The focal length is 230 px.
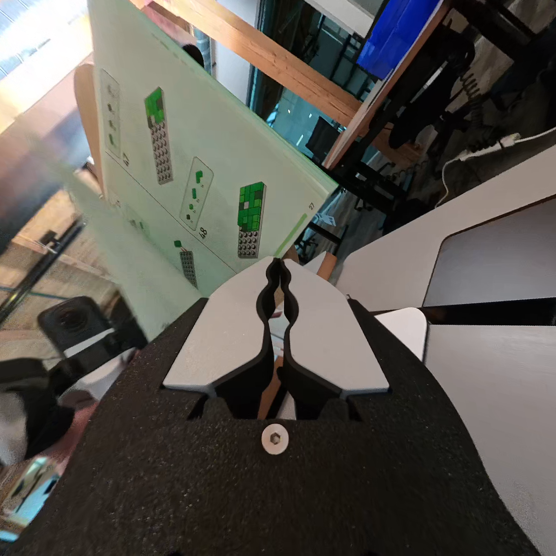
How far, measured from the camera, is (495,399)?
0.155 meters

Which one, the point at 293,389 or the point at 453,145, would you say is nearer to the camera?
the point at 293,389

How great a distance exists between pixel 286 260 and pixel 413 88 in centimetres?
150.9

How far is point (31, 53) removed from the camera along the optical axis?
1.376 metres

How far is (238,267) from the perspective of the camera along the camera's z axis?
0.588 ft

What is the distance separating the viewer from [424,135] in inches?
90.53

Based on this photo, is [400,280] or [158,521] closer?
[158,521]

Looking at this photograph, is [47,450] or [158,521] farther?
[47,450]

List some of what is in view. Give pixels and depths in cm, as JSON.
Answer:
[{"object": "booklet page", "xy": [210, 168], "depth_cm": 14.6}, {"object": "dark inset", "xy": [498, 261], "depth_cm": 20.2}]

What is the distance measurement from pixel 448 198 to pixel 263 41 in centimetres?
210.0

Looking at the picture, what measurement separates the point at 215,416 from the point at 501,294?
0.233m

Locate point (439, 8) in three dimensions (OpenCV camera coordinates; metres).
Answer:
(0.599, -1.002, 0.867)

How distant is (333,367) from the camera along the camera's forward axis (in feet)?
0.224

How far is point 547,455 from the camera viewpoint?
12.3 cm

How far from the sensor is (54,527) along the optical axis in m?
0.041

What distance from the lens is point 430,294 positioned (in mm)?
254

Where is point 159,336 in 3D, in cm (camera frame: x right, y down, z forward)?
(-3.9, 1.9, 7.7)

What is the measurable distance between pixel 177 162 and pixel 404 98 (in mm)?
1503
